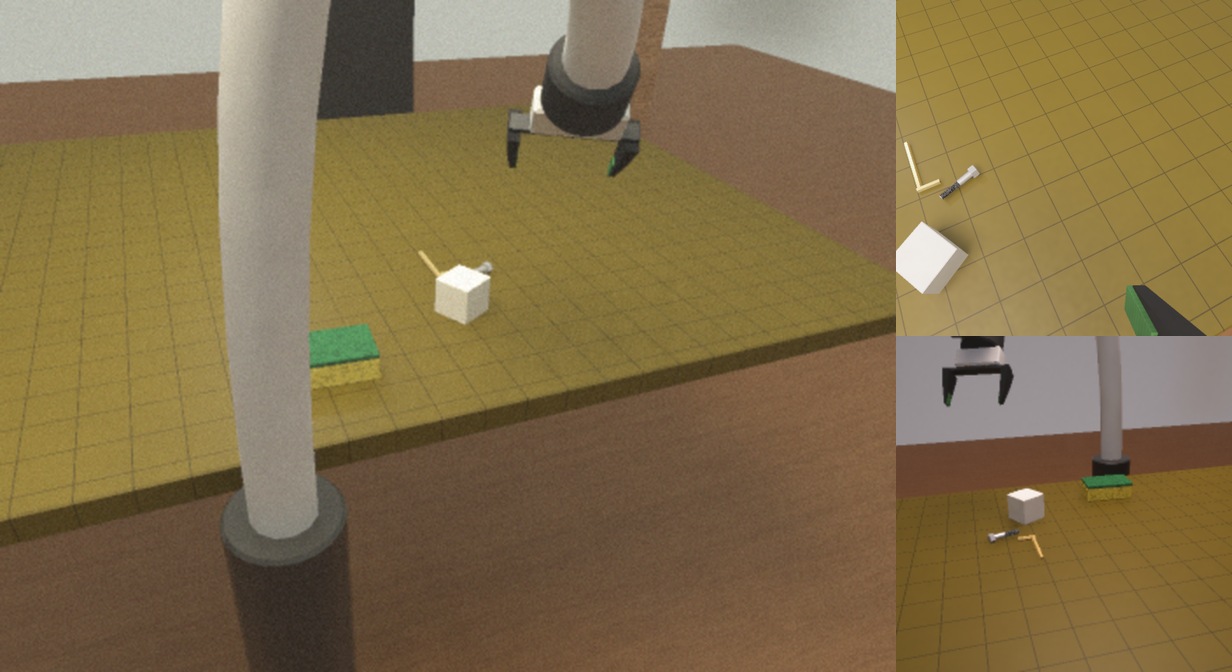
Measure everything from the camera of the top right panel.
- fingertip-to-block at column 927, row 260 distance (centimeters): 16.2
- the bolt at column 961, row 181 side relative to gripper (left/right): left
- the hex key at column 915, row 172 left/right of gripper: left
